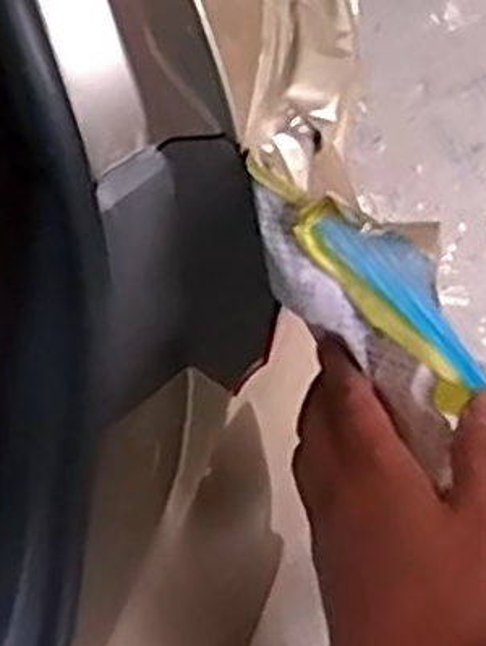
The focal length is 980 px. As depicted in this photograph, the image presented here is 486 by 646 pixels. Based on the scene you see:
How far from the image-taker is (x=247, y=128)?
403 millimetres

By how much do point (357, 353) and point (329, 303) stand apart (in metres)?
0.026

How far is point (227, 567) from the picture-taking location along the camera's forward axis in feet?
2.149

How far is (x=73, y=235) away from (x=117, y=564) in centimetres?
25.9

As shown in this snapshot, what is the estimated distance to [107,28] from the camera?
392 millimetres

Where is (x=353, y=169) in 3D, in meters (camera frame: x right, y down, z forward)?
(0.159, -0.221, 1.400)

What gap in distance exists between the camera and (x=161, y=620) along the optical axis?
0.639 m

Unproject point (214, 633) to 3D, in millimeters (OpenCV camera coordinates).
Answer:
(-19, 192, 664)

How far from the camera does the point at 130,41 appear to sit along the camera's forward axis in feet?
1.286

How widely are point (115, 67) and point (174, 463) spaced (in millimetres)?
283

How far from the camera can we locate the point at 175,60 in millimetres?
384

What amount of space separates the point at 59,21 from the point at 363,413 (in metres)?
0.206

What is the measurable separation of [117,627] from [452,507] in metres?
0.302

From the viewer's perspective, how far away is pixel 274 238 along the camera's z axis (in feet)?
1.378

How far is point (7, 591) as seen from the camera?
588 mm

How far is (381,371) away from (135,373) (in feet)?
0.496

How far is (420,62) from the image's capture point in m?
1.477

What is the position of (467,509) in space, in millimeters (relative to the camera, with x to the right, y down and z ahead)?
(83, 67, 387)
